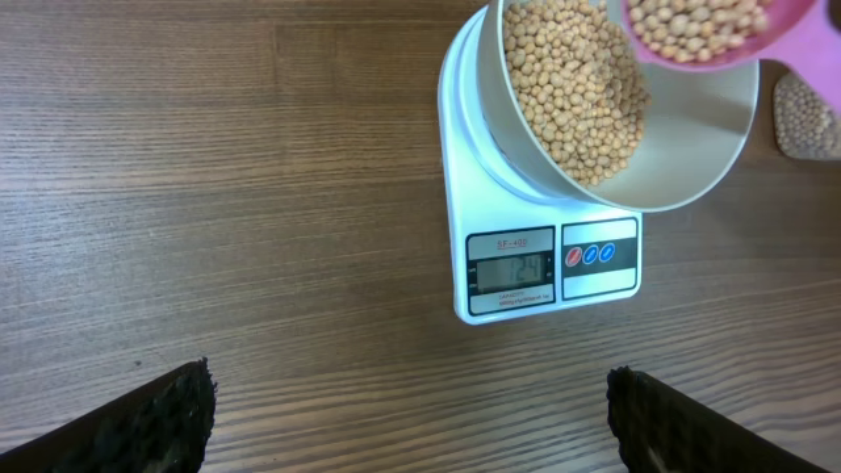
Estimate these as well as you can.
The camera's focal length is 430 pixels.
How far is the white kitchen scale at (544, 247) from my fingertips? Give it in cm. Answer in a sentence.
The white kitchen scale lies roughly 21.7 cm from the fingertips.
sideways offset the white bowl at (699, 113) vs gripper
Give it in cm. Answer in a sentence.
Taken left-right from the claw, the white bowl is located 17.4 cm to the right.
In the gripper's camera frame: up or down to point at the pink scoop? Answer in a sentence.
To aim directly at the pink scoop, the end effector must shift, in its own camera frame, up.
Looking down the gripper's axis, how far ahead of the tips is the pink scoop? Give it in cm. Answer in a sentence.
The axial distance from the jaws to the pink scoop is 11.3 cm.
Looking down the gripper's axis, how far ahead of the tips is the white bowl? Give it in cm. Answer in a sentence.
The forward offset of the white bowl from the gripper's fingertips along the gripper's axis is 20.1 cm.
Given the wrist camera frame, should the end effector be moved up or down to point directly at the white bowl? Answer in a sentence.
For the fingers to point right at the white bowl, the wrist-cam view says move up.
